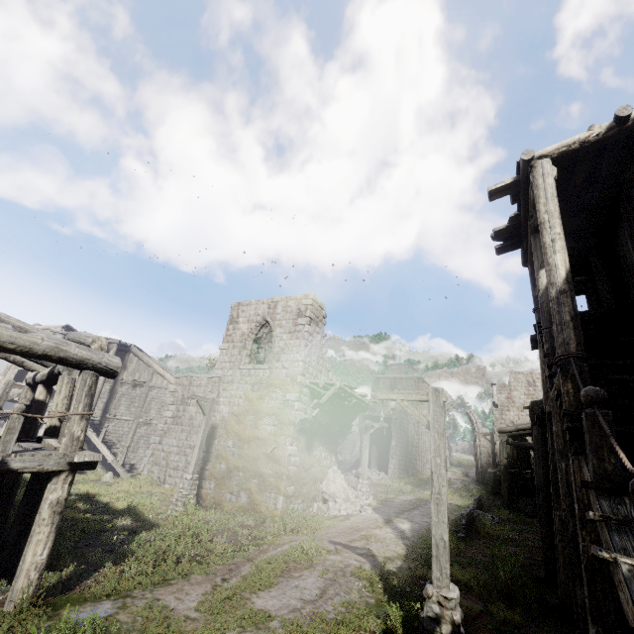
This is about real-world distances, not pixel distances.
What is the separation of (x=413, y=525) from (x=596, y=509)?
1302cm

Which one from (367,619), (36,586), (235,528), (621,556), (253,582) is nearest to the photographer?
(621,556)

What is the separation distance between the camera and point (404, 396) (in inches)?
288

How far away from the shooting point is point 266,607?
21.6 feet

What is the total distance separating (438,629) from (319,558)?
5.34 meters

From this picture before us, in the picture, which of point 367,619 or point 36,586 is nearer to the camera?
point 36,586

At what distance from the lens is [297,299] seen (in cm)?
1859

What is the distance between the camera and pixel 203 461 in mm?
16797

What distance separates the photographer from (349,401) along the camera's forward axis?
1825cm

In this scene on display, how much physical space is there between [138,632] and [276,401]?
1107 cm

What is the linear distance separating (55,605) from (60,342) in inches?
201

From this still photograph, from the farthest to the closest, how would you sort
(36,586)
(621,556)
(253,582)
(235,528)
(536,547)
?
(536,547) > (235,528) > (253,582) > (36,586) > (621,556)

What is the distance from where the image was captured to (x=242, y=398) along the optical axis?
1739cm

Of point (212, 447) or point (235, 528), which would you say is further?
point (212, 447)

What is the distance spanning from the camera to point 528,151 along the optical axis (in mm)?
7895

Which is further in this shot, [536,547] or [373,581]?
[536,547]

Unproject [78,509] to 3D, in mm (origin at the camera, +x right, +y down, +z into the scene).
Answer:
(-10093, 8163, 13430)

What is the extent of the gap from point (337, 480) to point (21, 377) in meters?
26.1

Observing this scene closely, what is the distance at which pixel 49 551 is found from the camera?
622 centimetres

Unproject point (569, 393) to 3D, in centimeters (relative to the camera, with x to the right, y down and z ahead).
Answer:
(442, 135, 556)

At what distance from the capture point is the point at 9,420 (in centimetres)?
626

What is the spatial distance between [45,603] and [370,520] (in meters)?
12.3

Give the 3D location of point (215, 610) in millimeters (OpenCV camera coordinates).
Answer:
(-1978, 5722, 6176)
